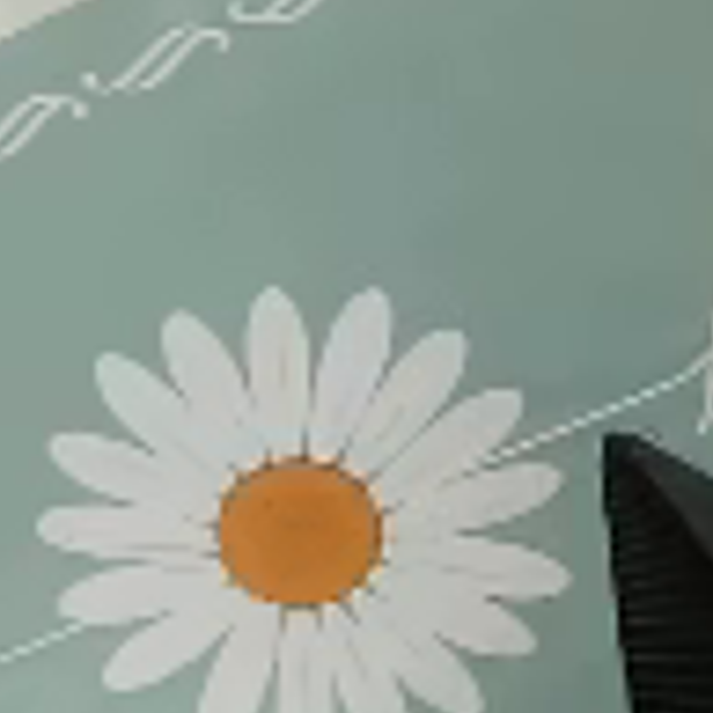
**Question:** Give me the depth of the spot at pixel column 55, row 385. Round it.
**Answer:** roughly 39 cm

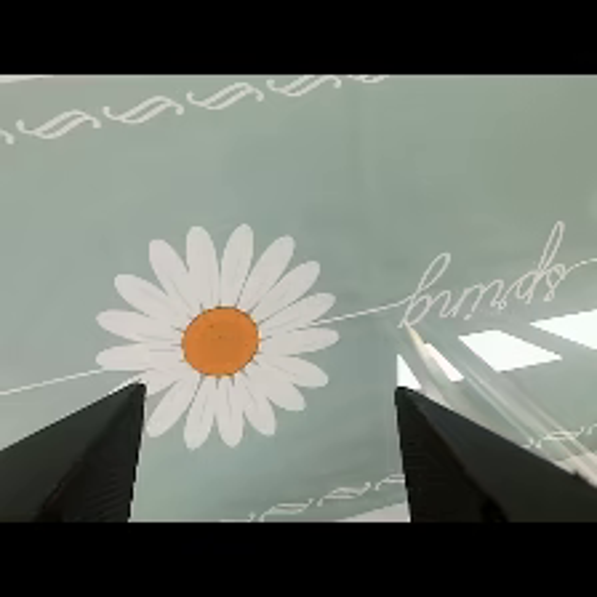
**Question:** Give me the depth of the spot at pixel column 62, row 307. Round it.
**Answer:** roughly 29 cm

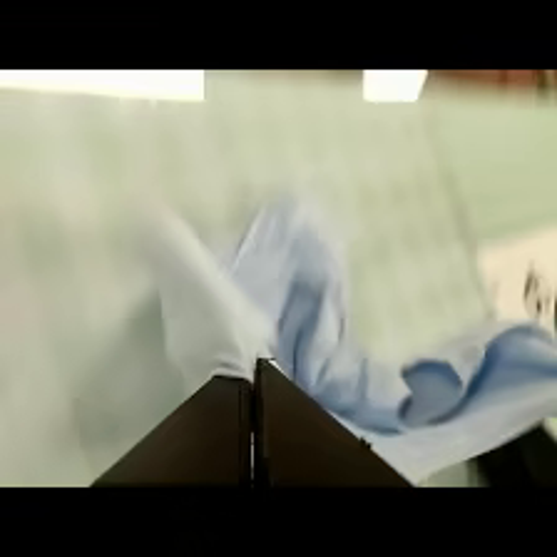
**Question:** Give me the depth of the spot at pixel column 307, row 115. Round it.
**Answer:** roughly 70 cm

